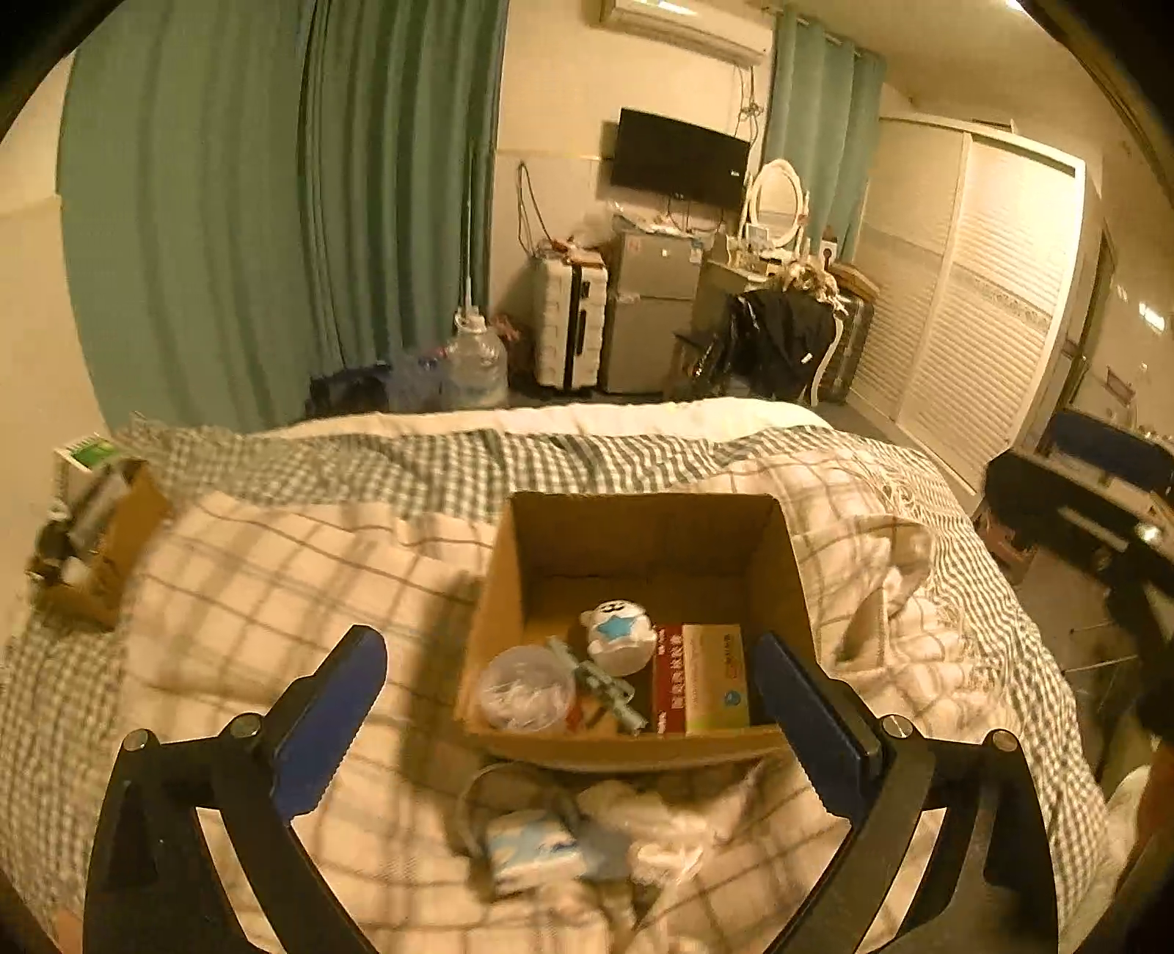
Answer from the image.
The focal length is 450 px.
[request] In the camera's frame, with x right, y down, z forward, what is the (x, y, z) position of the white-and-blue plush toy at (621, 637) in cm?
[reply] (3.8, 9.9, 31.8)
